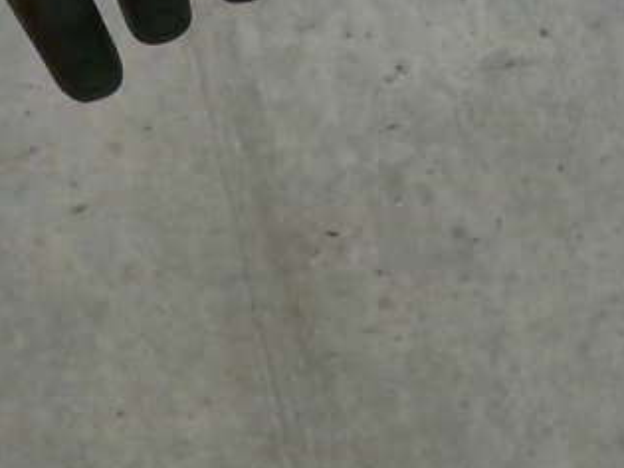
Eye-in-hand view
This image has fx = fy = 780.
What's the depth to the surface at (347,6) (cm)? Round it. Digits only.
77
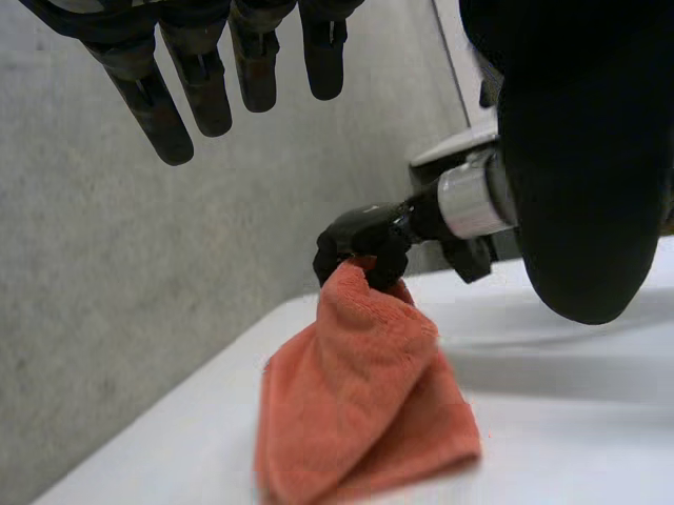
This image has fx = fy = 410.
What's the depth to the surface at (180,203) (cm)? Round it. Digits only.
81
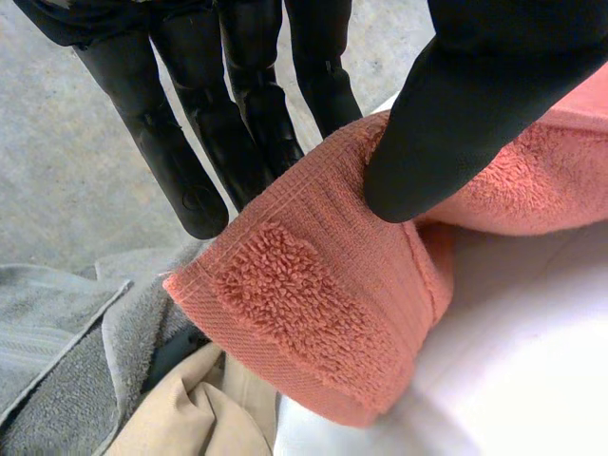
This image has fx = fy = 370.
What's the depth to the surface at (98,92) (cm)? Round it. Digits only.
59
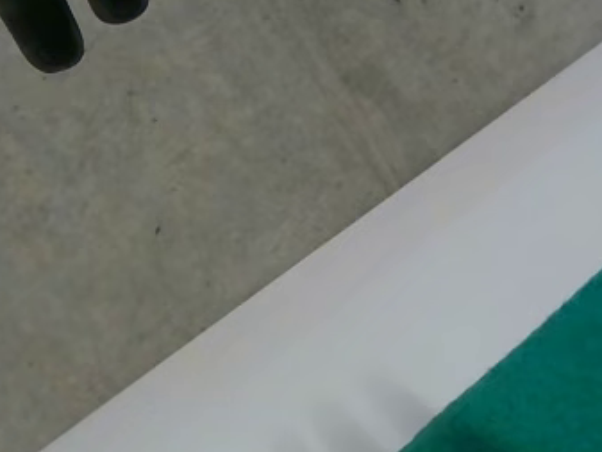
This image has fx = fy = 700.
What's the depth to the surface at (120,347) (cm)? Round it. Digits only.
64
